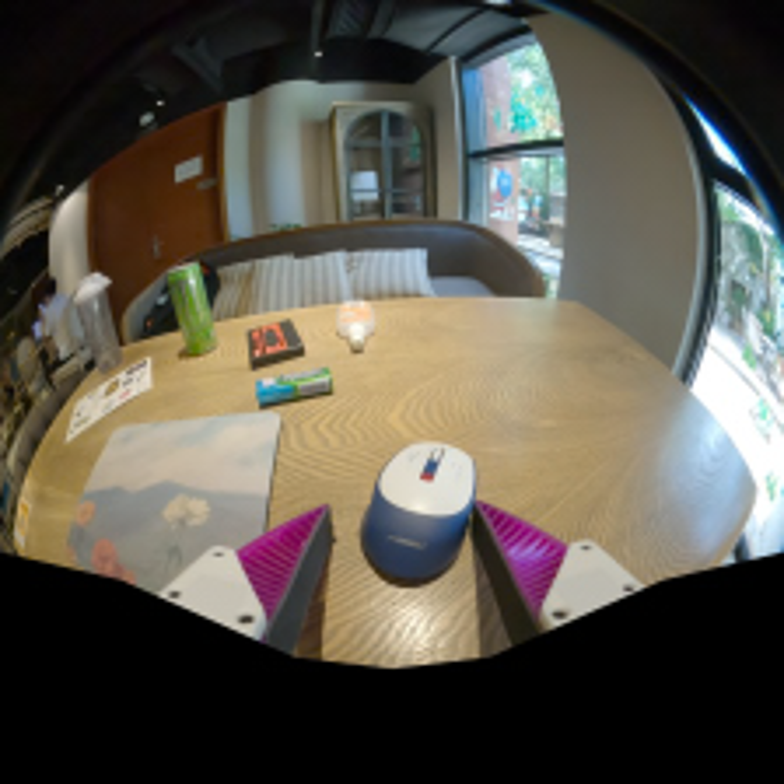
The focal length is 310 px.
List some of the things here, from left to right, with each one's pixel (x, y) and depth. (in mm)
green can: [187, 292]; 377 mm
striped pillow: [232, 299]; 1209 mm
black and red box: [278, 341]; 418 mm
striped pillow: [278, 278]; 1186 mm
striped pillow: [323, 278]; 1179 mm
clear plastic bottle: [355, 320]; 447 mm
striped pillow: [376, 274]; 1192 mm
arched glass cabinet: [379, 148]; 1953 mm
brown sofa: [463, 257]; 1366 mm

